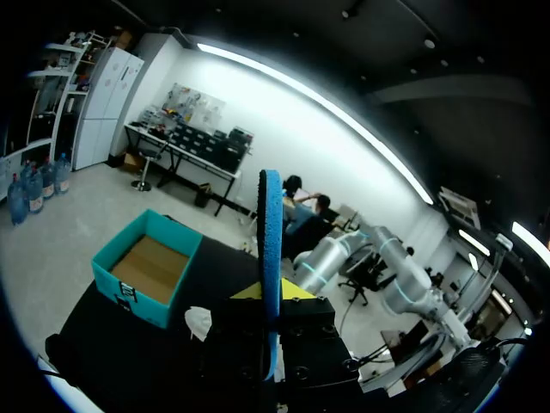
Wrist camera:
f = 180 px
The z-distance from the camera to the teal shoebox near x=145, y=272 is 55 centimetres.
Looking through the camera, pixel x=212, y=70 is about 239 centimetres away.
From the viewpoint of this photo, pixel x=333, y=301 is 236 centimetres away.
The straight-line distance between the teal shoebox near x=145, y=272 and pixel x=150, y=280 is 4 centimetres.
